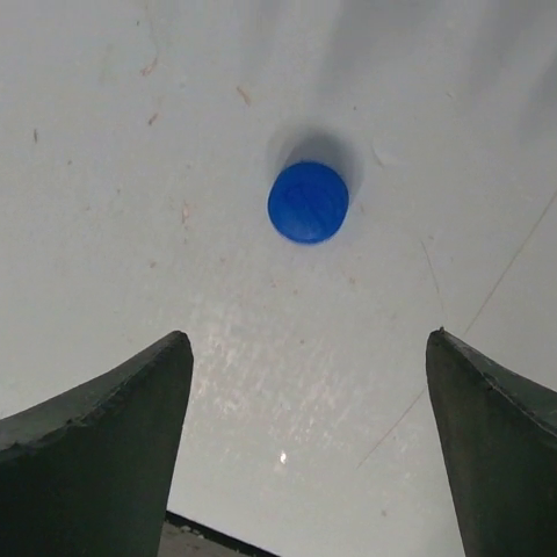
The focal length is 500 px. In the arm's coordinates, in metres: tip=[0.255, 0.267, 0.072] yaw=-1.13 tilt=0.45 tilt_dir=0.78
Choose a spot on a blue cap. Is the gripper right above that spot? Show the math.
Blue cap: pixel (309, 201)
Spot straight below the gripper: (333, 253)
Offset right in the image ≈ -0.008 m
Offset up in the image ≈ 0.025 m
Image right, in the arm's axes = (cos(yaw), sin(yaw)) = (cos(-1.13), sin(-1.13)) = (0.427, -0.904)
Image up, in the arm's axes = (-sin(yaw), cos(yaw)) = (0.904, 0.427)
Move = offset right × image right + offset up × image up = -0.008 × (0.427, -0.904) + 0.025 × (0.904, 0.427) = (0.019, 0.018) m
New position = tip + move = (0.255, 0.267) + (0.019, 0.018) = (0.274, 0.285) m
Distance to move = √(0.019² + 0.018²) = 0.026 m
Lined up (within 0.02 m)? 0.026 ≥ 0.02, so no
